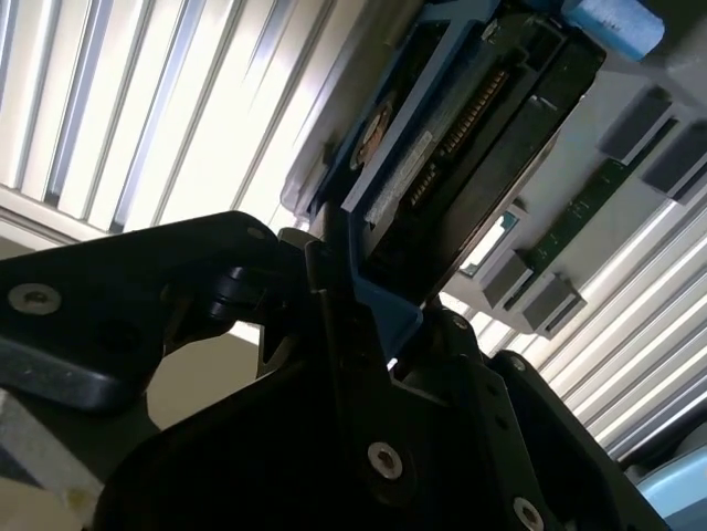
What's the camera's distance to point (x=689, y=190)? Approx. 24.3 centimetres
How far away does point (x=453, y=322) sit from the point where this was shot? Approx. 11.9 centimetres
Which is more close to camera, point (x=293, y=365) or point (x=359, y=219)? Point (x=293, y=365)
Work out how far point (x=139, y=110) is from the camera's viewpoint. Approx. 24.4 centimetres
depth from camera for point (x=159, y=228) Approx. 9.4 centimetres
